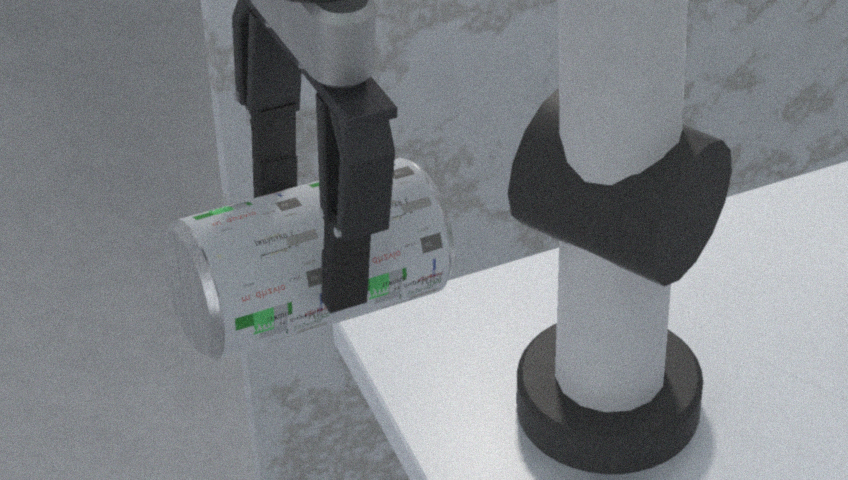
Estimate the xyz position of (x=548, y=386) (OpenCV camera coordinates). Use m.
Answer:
(0.081, 0.095, 1.325)

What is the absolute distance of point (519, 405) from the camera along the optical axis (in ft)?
4.376

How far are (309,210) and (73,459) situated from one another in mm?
1631

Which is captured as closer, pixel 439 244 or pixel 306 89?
pixel 439 244

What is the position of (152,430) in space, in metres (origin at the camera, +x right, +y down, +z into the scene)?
(-0.334, 0.235, 2.521)

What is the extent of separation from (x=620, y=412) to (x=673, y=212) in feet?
0.596

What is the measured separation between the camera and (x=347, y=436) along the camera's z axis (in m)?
1.840

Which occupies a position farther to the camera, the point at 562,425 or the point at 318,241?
the point at 562,425

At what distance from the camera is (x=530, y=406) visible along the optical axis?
1.315 m

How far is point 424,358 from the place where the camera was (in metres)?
1.396

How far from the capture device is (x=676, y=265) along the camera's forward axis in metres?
1.214

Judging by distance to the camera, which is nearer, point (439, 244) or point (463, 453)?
point (439, 244)

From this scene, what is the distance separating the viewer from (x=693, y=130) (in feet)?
3.943

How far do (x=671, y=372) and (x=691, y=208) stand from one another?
0.557ft

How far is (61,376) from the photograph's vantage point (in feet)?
8.513

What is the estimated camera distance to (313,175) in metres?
1.631

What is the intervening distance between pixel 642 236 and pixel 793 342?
0.881 ft
